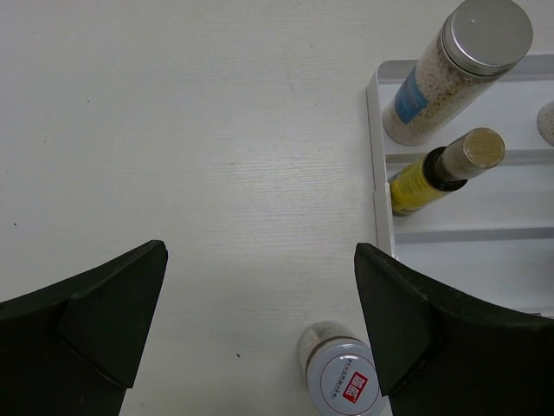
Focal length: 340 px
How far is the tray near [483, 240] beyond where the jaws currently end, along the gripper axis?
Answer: 12.3 centimeters along the approach axis.
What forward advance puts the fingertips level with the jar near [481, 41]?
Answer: The jar near [481, 41]: 15.8 centimeters.
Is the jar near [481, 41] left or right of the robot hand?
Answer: Pretty sure it's right.
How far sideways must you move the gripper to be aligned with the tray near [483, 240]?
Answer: For the tray near [483, 240]: 23.2 centimeters to the right.
